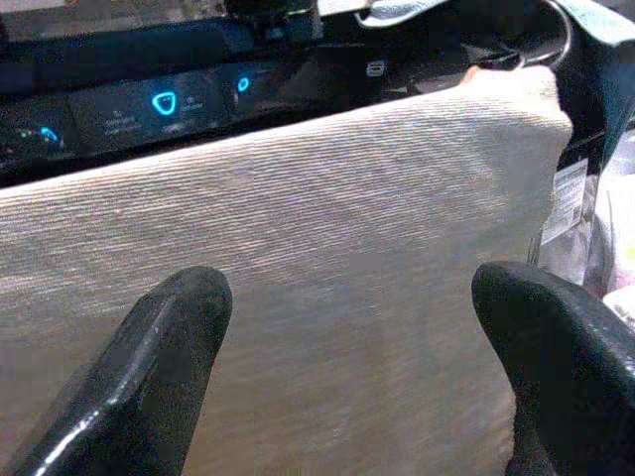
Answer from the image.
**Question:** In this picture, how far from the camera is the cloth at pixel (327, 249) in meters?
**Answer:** ~0.178 m

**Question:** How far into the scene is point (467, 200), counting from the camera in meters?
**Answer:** ~0.209 m

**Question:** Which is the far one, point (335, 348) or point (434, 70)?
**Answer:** Point (434, 70)

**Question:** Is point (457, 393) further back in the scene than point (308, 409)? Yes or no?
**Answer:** Yes

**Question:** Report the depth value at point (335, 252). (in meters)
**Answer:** ~0.180 m

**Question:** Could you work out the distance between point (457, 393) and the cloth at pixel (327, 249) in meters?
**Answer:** ~0.150 m

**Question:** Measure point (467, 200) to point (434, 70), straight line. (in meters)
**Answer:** ~0.214 m

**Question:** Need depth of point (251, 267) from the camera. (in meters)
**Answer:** ~0.164 m

